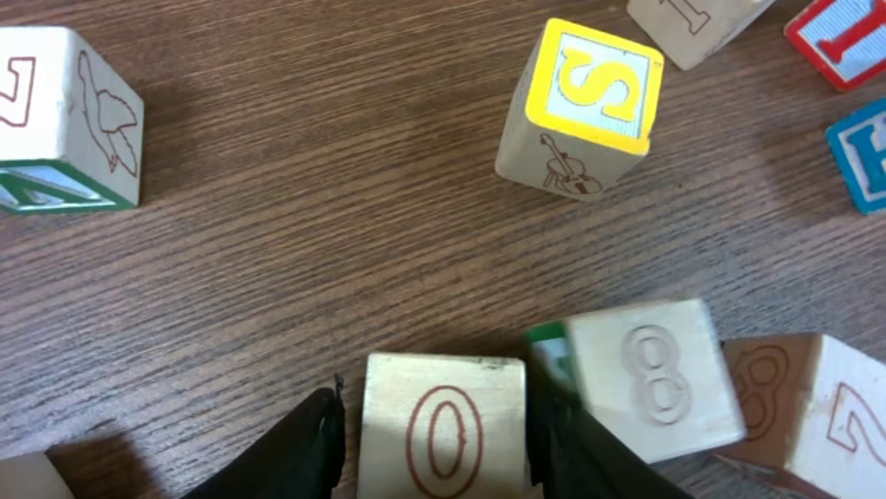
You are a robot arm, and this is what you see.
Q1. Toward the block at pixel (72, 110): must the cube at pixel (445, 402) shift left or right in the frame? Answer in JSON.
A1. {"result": "left"}

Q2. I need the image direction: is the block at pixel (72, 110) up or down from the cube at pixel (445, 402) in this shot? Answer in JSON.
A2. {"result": "up"}

